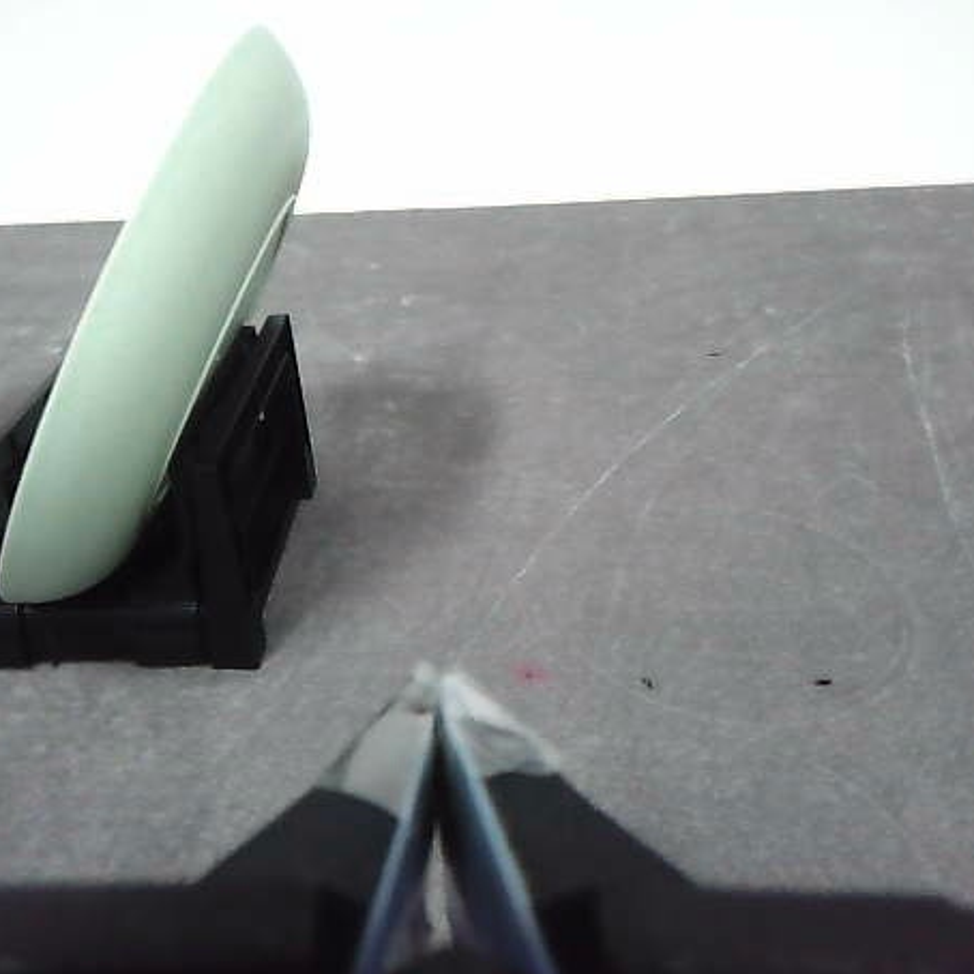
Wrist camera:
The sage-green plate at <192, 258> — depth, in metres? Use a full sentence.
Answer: The sage-green plate at <192, 258> lies at roughly 0.24 m from the camera.
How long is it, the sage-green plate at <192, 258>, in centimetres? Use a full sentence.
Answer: Along its longest axis, the sage-green plate at <192, 258> measures 17 cm.
